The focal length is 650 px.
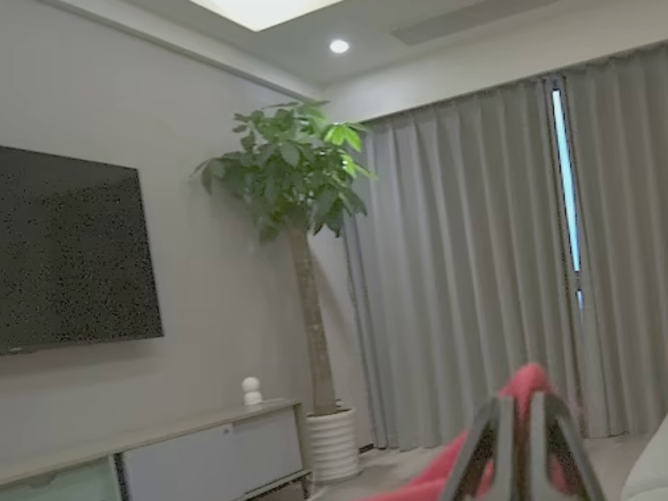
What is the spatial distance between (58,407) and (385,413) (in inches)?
77.92

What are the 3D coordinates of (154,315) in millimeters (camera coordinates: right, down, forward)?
(-721, 282, 2989)

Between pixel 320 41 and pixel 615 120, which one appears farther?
pixel 320 41

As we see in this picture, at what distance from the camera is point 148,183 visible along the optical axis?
3254mm

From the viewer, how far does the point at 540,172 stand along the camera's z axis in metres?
3.587

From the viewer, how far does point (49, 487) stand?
7.283 ft

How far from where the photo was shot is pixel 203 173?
11.474 ft

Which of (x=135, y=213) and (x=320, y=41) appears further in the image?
(x=320, y=41)

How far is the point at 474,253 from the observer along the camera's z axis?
12.498 ft

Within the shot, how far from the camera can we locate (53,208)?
2759 mm

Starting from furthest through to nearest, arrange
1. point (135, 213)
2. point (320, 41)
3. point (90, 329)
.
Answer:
point (320, 41) → point (135, 213) → point (90, 329)

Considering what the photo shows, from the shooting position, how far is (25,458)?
2.448m

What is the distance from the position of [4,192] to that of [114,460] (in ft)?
3.248

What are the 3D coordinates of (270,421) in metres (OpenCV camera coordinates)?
(-0.284, 0.760, 3.013)

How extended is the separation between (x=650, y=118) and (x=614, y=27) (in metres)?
0.492

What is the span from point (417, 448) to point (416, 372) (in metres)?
0.473

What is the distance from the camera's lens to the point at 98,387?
2.805 meters

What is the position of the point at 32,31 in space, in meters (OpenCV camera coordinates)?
(-1.098, -0.807, 3.000)

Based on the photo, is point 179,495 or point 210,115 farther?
point 210,115

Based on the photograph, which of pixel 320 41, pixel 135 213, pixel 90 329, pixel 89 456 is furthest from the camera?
pixel 320 41

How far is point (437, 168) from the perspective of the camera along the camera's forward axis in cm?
397.2

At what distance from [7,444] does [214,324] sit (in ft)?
3.476

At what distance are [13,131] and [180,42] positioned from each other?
3.279 feet
